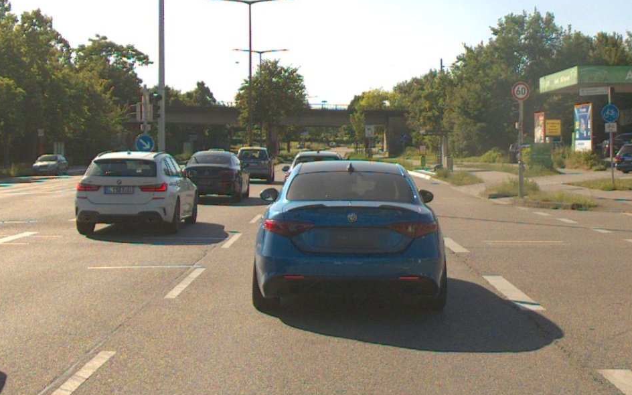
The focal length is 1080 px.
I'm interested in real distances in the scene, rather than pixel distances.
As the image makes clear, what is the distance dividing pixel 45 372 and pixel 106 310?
9.69 feet

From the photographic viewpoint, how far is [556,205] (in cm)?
3034

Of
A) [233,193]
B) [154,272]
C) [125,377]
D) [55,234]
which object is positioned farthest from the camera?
[233,193]

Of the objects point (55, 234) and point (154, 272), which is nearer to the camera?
point (154, 272)

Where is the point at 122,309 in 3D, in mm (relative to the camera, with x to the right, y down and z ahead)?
(-1854, 1019, 10538)

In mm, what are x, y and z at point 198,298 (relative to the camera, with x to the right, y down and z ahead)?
(-1218, 1001, 11371)

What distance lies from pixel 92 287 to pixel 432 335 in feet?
15.4

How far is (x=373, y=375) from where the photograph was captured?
753 cm

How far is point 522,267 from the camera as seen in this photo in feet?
47.2

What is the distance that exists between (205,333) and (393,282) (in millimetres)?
1657

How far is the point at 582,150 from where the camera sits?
61.7 meters

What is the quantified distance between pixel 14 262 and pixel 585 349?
8.96m

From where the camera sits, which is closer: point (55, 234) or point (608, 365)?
point (608, 365)

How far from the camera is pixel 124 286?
12.4m

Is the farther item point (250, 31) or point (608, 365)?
point (250, 31)

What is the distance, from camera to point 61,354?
8.30m

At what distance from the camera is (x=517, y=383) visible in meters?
7.24

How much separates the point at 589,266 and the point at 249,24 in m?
66.3

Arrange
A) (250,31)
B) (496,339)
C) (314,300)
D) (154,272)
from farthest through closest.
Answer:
(250,31) → (154,272) → (314,300) → (496,339)

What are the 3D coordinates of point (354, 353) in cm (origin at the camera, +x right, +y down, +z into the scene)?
(30, 114, 838)

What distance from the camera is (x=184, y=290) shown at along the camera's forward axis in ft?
39.5

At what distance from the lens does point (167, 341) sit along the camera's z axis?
887cm

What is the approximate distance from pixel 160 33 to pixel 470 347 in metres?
31.3
